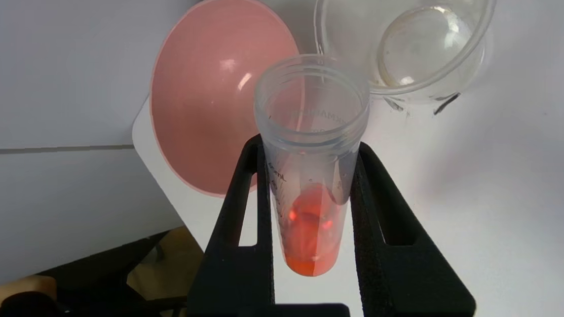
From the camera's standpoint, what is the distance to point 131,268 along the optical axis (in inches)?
41.58

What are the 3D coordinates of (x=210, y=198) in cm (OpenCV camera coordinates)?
(-7.8, 4.4, 35.8)

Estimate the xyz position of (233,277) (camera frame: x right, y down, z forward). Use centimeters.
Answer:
(-1.1, 2.6, 7.2)

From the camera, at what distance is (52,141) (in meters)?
0.347

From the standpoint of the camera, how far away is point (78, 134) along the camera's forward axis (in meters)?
0.365

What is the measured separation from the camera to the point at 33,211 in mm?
430

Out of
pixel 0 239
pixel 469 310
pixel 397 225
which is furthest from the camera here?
pixel 0 239

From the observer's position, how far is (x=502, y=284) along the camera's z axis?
228 millimetres

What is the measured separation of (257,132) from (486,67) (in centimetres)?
19.0

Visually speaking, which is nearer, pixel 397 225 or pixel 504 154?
pixel 397 225

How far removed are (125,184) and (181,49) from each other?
1.066ft

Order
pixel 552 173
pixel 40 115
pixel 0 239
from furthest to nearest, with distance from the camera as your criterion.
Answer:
pixel 0 239, pixel 40 115, pixel 552 173

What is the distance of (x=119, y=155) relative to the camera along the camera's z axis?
442 millimetres

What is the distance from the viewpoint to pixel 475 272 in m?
0.236

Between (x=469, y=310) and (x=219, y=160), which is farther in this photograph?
(x=219, y=160)

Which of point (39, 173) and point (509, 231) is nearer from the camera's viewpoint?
point (509, 231)

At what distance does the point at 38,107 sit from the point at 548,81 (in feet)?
1.356

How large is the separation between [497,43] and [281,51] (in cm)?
15.2

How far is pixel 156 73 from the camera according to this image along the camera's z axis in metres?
0.278

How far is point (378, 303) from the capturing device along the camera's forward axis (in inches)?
2.91

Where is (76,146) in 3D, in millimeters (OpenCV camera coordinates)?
(-239, -14, 377)

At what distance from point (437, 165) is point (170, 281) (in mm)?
1540

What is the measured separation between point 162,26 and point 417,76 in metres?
0.251
